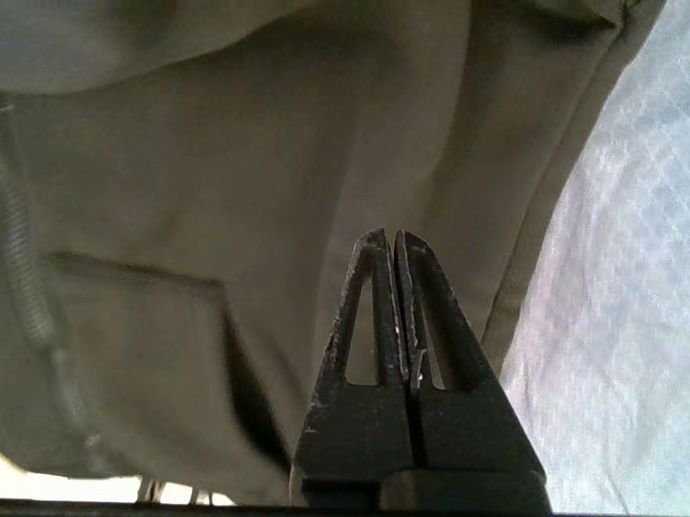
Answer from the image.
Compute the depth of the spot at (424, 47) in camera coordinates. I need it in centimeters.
13.9 cm
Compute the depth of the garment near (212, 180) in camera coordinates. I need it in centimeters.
17.5 cm
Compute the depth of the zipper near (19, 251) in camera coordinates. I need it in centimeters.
20.5 cm
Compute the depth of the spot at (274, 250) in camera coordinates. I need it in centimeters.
18.5 cm
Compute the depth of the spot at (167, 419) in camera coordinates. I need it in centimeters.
22.8 cm
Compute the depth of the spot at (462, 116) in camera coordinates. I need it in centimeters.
15.1 cm
